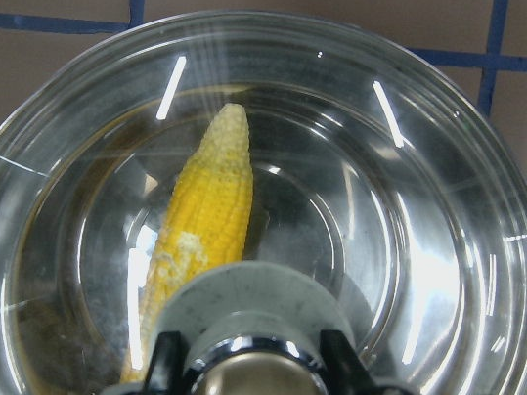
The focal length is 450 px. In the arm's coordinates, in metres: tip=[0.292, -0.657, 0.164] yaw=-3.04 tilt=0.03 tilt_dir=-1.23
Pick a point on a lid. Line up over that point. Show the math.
Lid: pixel (391, 196)
Going straight down, the gripper lands at: (250, 358)
Offset right in the image ≈ 0.080 m
Offset up in the image ≈ 0.050 m
Image right, in the arm's axes = (cos(yaw), sin(yaw)) = (cos(-3.04), sin(-3.04)) = (-0.995, -0.101)
Image up, in the arm's axes = (-sin(yaw), cos(yaw)) = (0.101, -0.995)
Move = offset right * image right + offset up * image up = 0.080 * (-0.995, -0.101) + 0.050 * (0.101, -0.995) = (-0.075, -0.058) m
New position = tip + move = (0.292, -0.657) + (-0.075, -0.058) = (0.217, -0.715) m
Distance to move = sqrt((-0.075)^2 + (-0.058)^2) = 0.095 m
Lined up before the move (within 0.02 m)? 0.095 >= 0.02, so no
